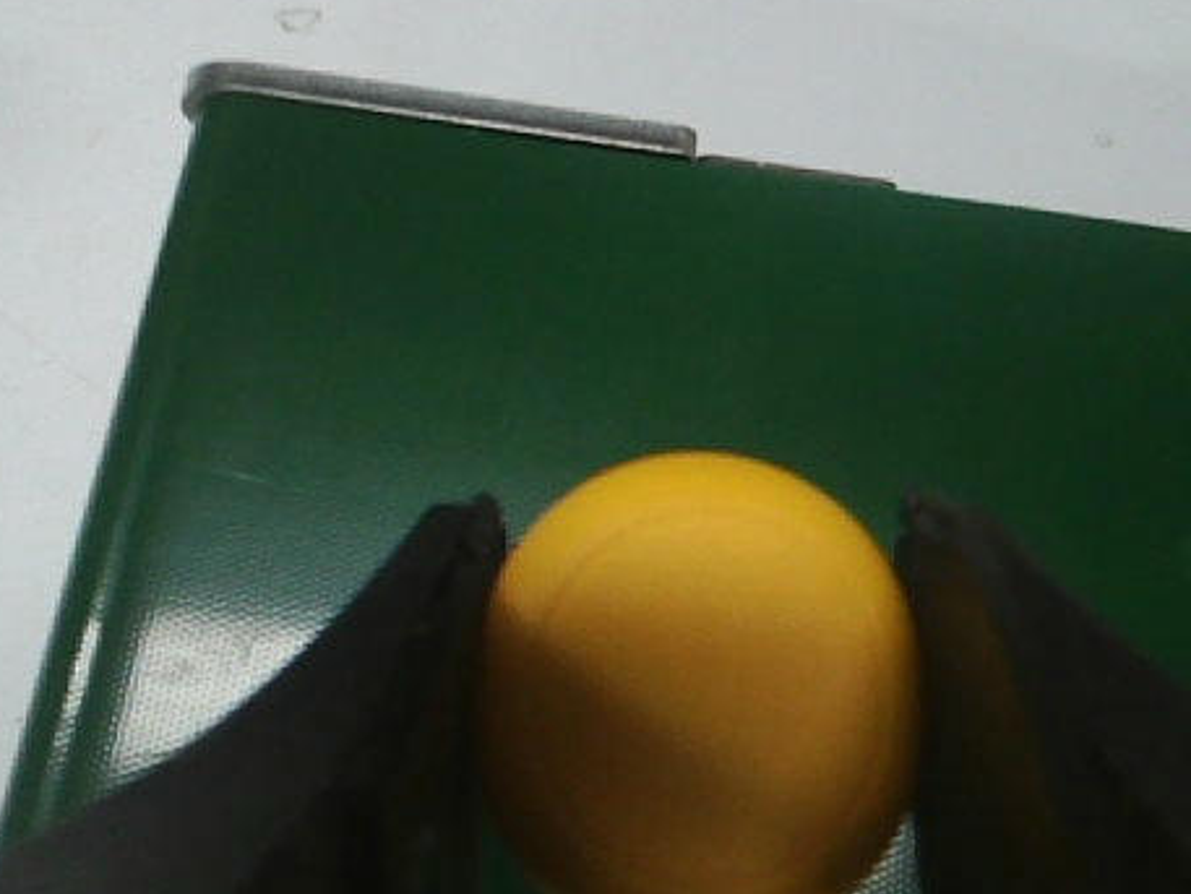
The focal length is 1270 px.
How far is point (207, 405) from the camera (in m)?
0.184
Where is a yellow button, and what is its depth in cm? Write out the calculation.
Location: (699, 668)
Edge pixels: (483, 705), (916, 705)
Apparent size = 916 - 483 = 433 px
Physical size: about 3.6 cm
Distance = focal length * physical size / apparent size = 1270 * 3.6 / 433 = 10.6 cm
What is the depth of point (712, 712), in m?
0.105
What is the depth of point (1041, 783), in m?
0.086
